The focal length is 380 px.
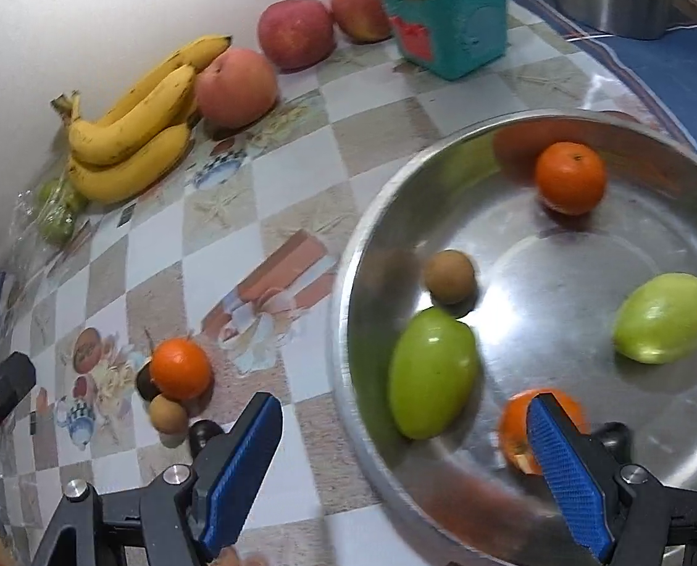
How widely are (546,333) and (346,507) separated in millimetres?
130

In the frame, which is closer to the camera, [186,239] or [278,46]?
[186,239]

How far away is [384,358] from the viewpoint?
0.172 meters

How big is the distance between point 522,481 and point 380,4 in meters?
0.364

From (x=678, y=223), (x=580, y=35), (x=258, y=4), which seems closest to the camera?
(x=678, y=223)

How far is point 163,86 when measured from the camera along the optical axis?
27.8 centimetres

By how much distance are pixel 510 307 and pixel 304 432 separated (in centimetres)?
12.3

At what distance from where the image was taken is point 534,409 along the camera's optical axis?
3.81 inches

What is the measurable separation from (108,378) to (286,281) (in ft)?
0.575

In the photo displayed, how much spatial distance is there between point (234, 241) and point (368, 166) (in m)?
0.103

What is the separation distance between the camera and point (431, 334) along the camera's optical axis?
149 mm

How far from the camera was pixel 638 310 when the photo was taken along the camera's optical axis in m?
0.124

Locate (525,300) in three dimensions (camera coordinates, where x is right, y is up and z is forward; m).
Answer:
(0.087, -0.008, 0.173)

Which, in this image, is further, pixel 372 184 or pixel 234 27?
pixel 234 27

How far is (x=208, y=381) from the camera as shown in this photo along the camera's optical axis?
206 mm

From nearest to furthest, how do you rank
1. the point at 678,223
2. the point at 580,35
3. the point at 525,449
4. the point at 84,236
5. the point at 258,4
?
the point at 525,449, the point at 678,223, the point at 580,35, the point at 258,4, the point at 84,236

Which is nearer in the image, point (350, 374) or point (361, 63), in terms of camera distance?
point (350, 374)

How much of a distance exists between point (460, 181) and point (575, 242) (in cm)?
7.1

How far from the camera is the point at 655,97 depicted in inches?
7.48

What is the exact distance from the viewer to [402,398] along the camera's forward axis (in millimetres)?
146

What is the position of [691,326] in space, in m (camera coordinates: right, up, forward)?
(0.141, -0.017, 0.108)

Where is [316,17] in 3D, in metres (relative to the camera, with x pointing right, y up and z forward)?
(-0.038, 0.240, 0.282)

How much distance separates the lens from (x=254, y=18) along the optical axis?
0.331m
